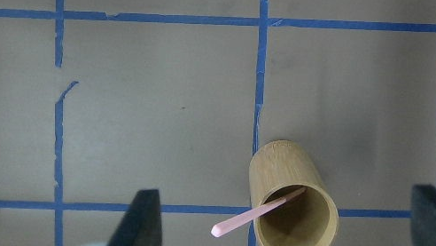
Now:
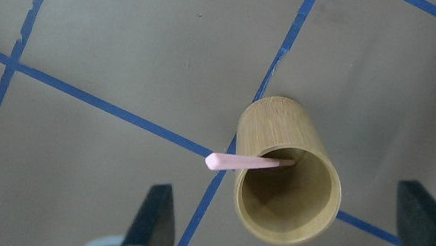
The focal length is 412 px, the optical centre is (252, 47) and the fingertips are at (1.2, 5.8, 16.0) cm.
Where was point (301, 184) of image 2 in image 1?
[312, 205]
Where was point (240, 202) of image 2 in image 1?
[264, 243]
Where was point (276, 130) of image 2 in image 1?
[270, 176]
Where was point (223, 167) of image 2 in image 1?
[226, 230]
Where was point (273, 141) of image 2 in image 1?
[268, 188]
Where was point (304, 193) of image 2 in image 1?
[315, 213]
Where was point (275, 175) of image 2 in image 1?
[291, 205]
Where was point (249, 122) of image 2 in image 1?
[253, 174]
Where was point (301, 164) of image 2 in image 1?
[307, 190]
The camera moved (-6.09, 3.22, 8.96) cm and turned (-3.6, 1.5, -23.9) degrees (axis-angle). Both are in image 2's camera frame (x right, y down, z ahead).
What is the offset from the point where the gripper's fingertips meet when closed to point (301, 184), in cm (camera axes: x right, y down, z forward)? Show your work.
Match in image 1: (312, 205)
Lens distortion: small
With the camera's turn undone = (312, 205) rotated by (3.6, -1.5, 23.9) degrees = (238, 185)
Shift in x = 238 − 301 = -63 px
Pixels from centre = 238 − 252 = -14 px
Depth = (focal length × move right − pixels from centre × move ahead) / shift = (412 × (-6.09) − (-14) × 8.96) / (-63) = (-2509.08 − (-125.44)) / (-63) = -2383.64 / (-63) = 37.8 cm
Right of the camera = (x − centre x) × depth / focal length = (301 − 252) × 37.8 / 412 = 4.5 cm
Down from the camera = (y − centre y) × depth / focal length = (184 − 47) × 37.8 / 412 = 12.6 cm
From the fingertips = (right, down, depth) − fingertips = (4.5, 12.6, 37.8) − (1.2, 5.8, 16.0) = (3.3, 6.8, 21.8) cm
Between the fingers? no
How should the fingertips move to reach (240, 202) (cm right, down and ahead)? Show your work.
Match in image 1: (264, 243)
Lens distortion: small
With the camera's turn undone = (264, 243) rotated by (3.6, -1.5, 23.9) degrees = (180, 199)
Shift in x = 180 − 240 = -60 px
Pixels from centre = 180 − 252 = -72 px
Depth = (focal length × move right − pixels from centre × move ahead) / shift = (412 × (-6.09) − (-72) × 8.96) / (-60) = (-2509.08 − (-645.12)) / (-60) = -1863.96 / (-60) = 31.1 cm
Right of the camera = (x − centre x) × depth / focal length = (240 − 252) × 31.1 / 412 = -0.9 cm
Down from the camera = (y − centre y) × depth / focal length = (202 − 47) × 31.1 / 412 = 11.7 cm
From the fingertips = (right, down, depth) − fingertips = (-0.9, 11.7, 31.1) − (1.2, 5.8, 16.0) = (-2.1, 5.9, 15.1) cm
Between the fingers? no
